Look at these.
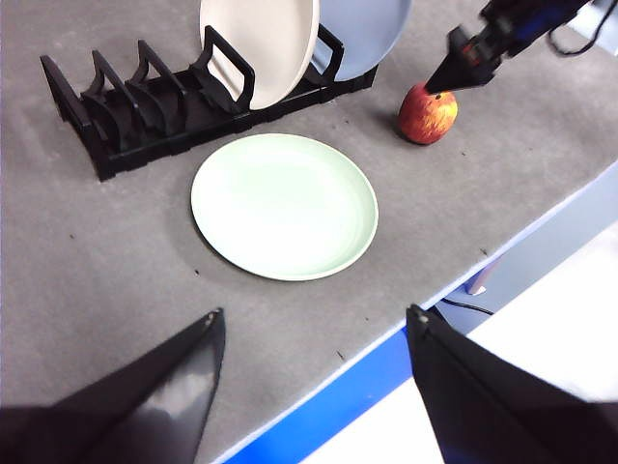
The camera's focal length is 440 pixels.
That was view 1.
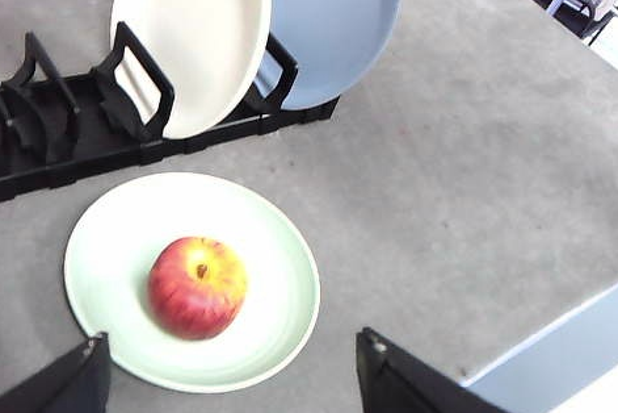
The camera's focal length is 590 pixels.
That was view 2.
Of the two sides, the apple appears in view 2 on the left.
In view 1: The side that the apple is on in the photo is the right.
